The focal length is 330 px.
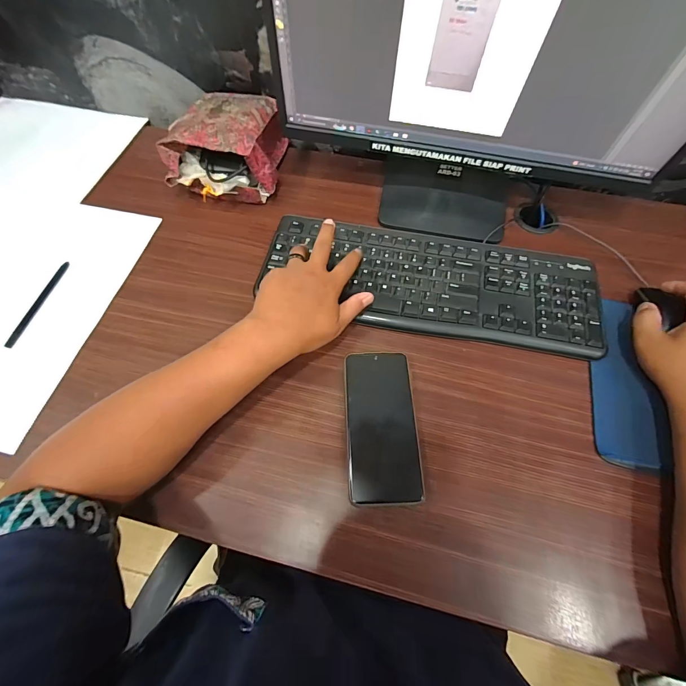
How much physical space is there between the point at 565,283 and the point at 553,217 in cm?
14.8

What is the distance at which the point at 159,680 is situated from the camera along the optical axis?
0.642 feet

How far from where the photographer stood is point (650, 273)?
0.486 m

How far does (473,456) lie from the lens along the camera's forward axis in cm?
35.2

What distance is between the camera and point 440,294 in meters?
0.418

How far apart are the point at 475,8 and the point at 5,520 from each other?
583 mm

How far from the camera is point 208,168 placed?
483 mm

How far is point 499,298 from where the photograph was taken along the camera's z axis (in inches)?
16.37

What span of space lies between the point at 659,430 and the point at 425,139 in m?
0.444

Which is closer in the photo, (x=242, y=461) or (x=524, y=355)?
(x=242, y=461)

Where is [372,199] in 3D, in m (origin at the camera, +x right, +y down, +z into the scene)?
(0.047, -0.229, 0.521)

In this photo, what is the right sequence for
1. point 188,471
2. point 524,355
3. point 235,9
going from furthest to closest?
point 235,9, point 524,355, point 188,471

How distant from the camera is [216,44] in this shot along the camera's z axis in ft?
1.599

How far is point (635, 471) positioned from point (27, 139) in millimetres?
1151

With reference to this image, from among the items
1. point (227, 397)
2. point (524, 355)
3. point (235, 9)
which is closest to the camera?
point (227, 397)

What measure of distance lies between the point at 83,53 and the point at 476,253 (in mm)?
720

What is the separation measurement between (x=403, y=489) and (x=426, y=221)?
37.7 cm

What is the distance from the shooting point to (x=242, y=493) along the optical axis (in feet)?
1.106

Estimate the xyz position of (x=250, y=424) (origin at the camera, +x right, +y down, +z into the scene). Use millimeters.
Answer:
(-104, 92, 367)

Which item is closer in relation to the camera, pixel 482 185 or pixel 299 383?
pixel 299 383

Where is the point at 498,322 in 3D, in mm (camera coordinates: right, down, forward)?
(192, -25, 401)

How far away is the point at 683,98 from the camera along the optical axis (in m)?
0.338

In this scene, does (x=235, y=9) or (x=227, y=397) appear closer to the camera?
(x=227, y=397)
